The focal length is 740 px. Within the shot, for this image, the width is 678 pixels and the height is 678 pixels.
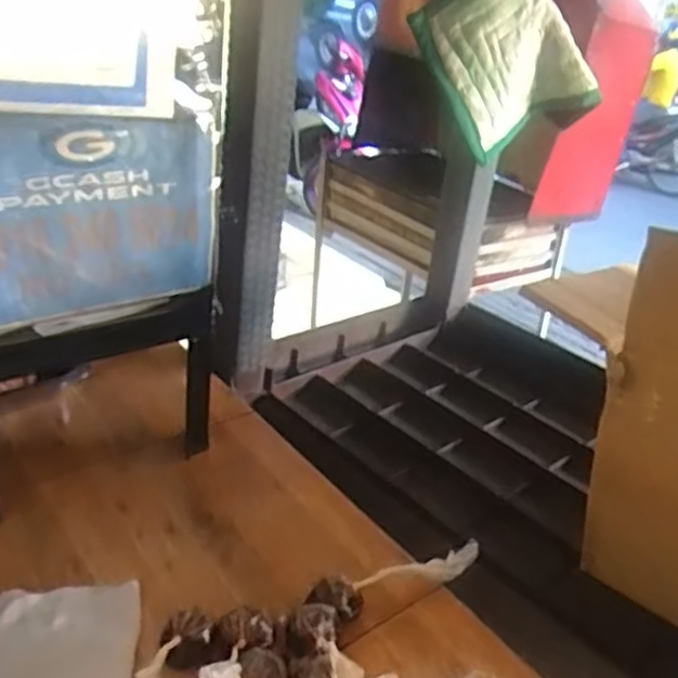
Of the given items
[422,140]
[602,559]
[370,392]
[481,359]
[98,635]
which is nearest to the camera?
[98,635]

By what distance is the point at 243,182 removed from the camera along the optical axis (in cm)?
104.5

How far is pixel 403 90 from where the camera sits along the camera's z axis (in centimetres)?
197.2

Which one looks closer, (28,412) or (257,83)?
(257,83)

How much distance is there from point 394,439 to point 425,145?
123.8 cm

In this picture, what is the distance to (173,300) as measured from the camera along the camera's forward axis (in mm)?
878

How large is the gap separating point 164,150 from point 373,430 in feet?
1.815

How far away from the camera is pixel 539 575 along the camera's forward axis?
989mm

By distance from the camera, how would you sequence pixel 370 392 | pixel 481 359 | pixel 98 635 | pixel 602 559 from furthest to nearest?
pixel 481 359, pixel 370 392, pixel 602 559, pixel 98 635

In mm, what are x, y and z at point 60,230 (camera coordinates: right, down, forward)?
(-281, -111, 769)

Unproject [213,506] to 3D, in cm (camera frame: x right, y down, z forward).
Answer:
(-15.0, 20.2, 92.8)

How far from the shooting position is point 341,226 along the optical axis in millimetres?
2077

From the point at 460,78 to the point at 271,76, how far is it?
1.356 feet

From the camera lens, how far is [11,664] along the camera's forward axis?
0.711 m

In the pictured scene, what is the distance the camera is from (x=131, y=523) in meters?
0.888

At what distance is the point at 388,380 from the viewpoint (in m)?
1.312

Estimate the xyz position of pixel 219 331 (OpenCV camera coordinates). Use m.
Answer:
(-0.179, -0.012, 1.135)

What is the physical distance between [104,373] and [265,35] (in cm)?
53.8

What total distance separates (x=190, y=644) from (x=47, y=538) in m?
0.236

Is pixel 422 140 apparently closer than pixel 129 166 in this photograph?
No

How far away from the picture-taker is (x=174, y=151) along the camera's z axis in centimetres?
78.7

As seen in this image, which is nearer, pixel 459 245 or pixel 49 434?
pixel 49 434

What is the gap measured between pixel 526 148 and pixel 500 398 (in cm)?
100.5
